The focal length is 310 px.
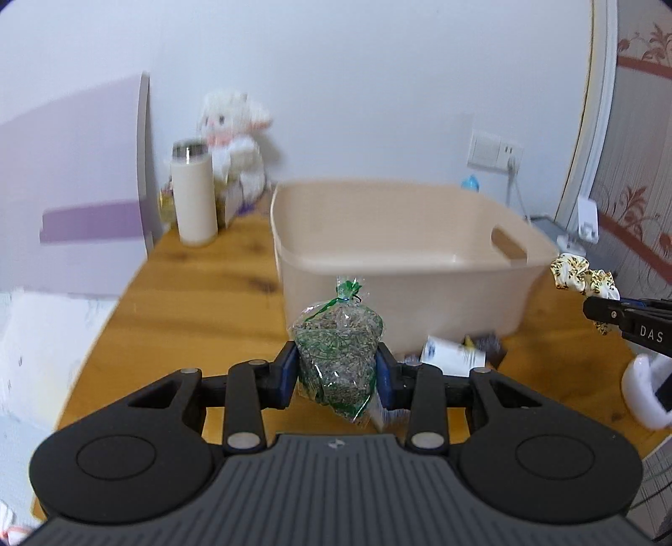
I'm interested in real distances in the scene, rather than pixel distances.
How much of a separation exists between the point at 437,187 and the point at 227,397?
40.4 centimetres

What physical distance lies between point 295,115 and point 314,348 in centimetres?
62.7

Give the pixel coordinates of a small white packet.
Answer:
(454,352)

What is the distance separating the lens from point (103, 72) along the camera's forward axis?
46.8 centimetres

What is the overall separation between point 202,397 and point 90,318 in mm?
764

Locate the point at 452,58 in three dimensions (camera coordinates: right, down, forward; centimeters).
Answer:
(26.7, -50.1, 56.6)

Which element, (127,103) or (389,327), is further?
(127,103)

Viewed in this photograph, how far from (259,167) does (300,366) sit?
0.566 meters

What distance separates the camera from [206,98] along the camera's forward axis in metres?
0.502

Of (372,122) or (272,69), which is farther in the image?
(372,122)

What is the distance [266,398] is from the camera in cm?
9.9

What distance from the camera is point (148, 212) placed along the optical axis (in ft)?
2.059

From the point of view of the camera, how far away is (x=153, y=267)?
0.396m

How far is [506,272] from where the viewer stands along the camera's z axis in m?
0.245

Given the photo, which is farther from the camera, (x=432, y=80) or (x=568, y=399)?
(x=432, y=80)

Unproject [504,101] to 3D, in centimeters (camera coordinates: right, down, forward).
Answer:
(42.7, -44.2, 63.0)

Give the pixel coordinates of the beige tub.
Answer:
(399, 269)

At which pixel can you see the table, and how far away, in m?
(202, 269), 0.403 m

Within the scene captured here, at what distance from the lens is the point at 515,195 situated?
79.0cm

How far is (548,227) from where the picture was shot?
74.7cm
